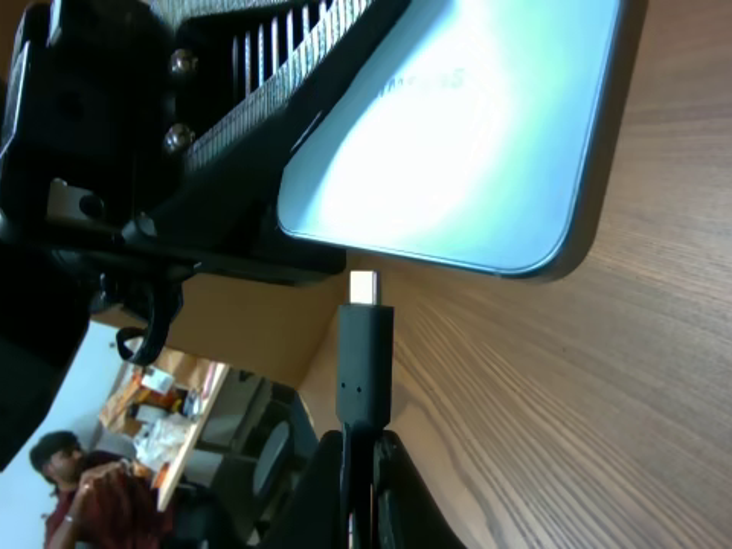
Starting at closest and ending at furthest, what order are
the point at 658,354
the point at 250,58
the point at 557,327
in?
the point at 250,58, the point at 658,354, the point at 557,327

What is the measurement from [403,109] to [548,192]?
0.03 m

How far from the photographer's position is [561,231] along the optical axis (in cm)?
6.6

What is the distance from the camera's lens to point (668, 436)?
33.5 cm

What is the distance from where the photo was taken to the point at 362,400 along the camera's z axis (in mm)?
94

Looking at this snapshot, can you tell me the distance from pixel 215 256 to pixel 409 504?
89 mm

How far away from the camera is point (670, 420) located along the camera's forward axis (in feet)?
1.11

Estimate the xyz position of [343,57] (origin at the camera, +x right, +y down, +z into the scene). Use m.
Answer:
(-0.004, -0.041, 0.094)

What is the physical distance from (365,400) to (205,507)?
7.910ft

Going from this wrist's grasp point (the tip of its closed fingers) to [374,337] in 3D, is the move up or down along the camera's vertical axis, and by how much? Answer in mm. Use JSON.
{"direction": "up", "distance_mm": 22}

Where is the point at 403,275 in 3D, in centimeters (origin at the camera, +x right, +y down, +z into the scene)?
(5.6, 0.1, 74.2)

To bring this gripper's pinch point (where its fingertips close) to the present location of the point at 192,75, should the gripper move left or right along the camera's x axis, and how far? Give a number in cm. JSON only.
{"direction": "left", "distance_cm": 4.2}

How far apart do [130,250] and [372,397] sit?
3.17 inches

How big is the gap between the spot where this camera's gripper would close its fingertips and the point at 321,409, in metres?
0.76

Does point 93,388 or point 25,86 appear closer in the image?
point 25,86

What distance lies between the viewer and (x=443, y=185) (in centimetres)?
8.0

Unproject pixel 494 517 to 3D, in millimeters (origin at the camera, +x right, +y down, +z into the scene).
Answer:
(115, 216, 439)

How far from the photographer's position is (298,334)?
35.45 inches

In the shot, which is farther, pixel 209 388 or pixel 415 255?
pixel 209 388

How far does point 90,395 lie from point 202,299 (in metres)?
2.54

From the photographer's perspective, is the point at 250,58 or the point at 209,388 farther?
the point at 209,388

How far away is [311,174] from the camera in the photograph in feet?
0.34

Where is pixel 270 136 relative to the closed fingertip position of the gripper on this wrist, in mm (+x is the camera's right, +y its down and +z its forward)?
(-19, -63, 8)

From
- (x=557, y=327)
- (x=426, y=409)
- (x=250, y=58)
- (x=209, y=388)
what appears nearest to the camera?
(x=250, y=58)

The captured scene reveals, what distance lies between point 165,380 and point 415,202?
2.59m

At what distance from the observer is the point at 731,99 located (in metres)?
0.38

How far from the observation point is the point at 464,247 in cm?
7.6
